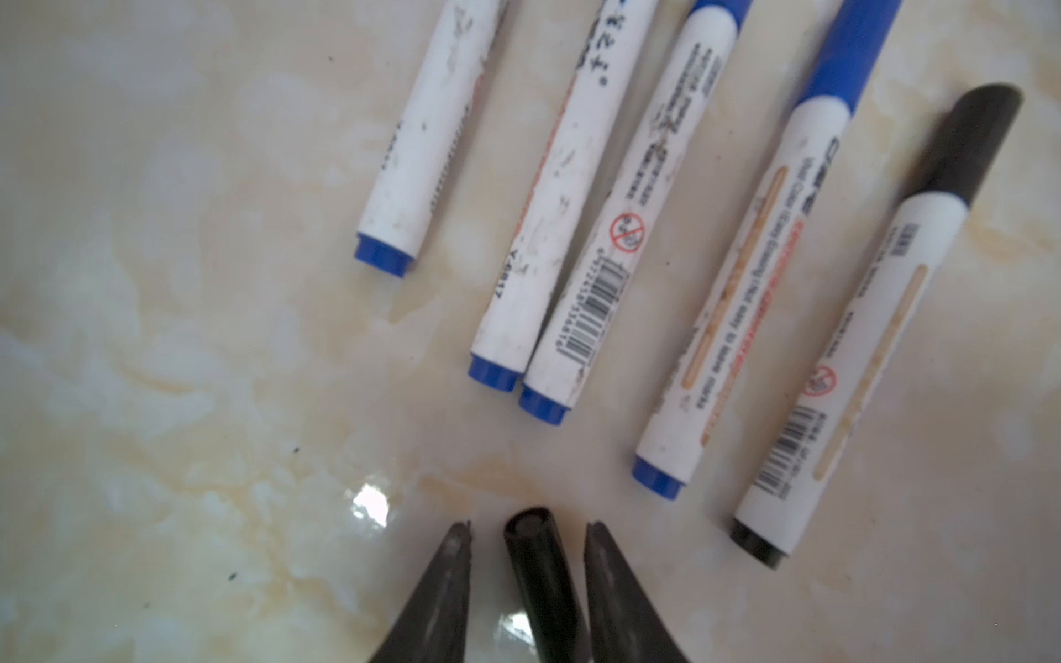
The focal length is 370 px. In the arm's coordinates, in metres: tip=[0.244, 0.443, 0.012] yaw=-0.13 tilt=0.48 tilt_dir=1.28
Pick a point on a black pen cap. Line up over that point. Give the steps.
Black pen cap: pixel (532, 535)
Spot straight below the gripper: (523, 545)
Gap right in the picture ≈ 0.002 m
Gap up in the picture ≈ 0.004 m
Picture right, in the arm's axes = (cos(yaw), sin(yaw)) = (cos(-0.13), sin(-0.13)) = (0.992, -0.130)
Picture up, in the arm's axes = (-sin(yaw), cos(yaw)) = (0.130, 0.992)
Move = gap right × picture right + gap up × picture up = 0.002 × (0.992, -0.130) + 0.004 × (0.130, 0.992) = (0.003, 0.004) m
New position = tip + move = (0.244, 0.443) + (0.003, 0.004) = (0.247, 0.447) m
Distance to move = √(0.003² + 0.004²) = 0.005 m
Already lined up (within 0.02 m)? 0.005 < 0.02, so yes
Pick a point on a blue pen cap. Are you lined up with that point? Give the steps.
Blue pen cap: pixel (860, 29)
Spot straight below the gripper: (523, 545)
Gap right in the picture ≈ 0.087 m
Gap up in the picture ≈ 0.124 m
Picture right, in the arm's axes = (cos(yaw), sin(yaw)) = (cos(-0.13), sin(-0.13)) = (0.992, -0.130)
Picture up, in the arm's axes = (-sin(yaw), cos(yaw)) = (0.130, 0.992)
Move = gap right × picture right + gap up × picture up = 0.087 × (0.992, -0.130) + 0.124 × (0.130, 0.992) = (0.102, 0.112) m
New position = tip + move = (0.244, 0.443) + (0.102, 0.112) = (0.346, 0.555) m
Distance to move = √(0.102² + 0.112²) = 0.151 m
Lined up (within 0.02 m)? 0.151 ≥ 0.02, so no
